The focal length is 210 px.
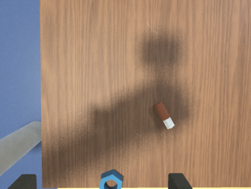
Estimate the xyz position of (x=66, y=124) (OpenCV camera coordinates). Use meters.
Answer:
(-0.088, 0.045, 0.313)

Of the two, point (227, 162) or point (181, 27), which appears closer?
point (181, 27)

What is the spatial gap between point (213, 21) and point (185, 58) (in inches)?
2.69

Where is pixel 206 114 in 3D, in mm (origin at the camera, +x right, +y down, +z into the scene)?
(125, 30, 322)

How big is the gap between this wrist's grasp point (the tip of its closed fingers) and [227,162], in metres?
0.268

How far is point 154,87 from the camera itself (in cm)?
31.4

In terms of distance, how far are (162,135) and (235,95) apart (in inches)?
5.08

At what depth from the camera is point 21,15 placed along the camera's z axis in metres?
0.874

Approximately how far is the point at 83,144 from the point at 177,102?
0.511ft

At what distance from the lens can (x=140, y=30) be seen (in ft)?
1.004

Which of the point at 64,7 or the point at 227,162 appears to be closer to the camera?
the point at 64,7

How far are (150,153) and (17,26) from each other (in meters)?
0.832

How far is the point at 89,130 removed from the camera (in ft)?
1.035

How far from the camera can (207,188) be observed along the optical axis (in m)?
0.333

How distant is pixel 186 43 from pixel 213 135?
0.148m

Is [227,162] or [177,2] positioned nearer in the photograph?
[177,2]

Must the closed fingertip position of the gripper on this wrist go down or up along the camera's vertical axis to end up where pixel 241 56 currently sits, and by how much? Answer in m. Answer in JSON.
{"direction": "up", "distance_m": 0.118}

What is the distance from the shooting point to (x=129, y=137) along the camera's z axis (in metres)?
0.319

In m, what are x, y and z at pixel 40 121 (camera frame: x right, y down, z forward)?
(-0.376, 0.117, 0.916)

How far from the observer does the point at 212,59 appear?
315mm

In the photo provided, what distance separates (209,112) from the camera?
322 mm

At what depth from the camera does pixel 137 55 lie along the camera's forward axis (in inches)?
12.16

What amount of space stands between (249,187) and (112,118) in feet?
0.814

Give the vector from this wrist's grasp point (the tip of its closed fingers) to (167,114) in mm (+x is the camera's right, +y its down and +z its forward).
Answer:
(76, -31, 173)

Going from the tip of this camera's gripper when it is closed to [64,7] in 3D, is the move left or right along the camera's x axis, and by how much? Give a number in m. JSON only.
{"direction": "left", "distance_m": 0.073}
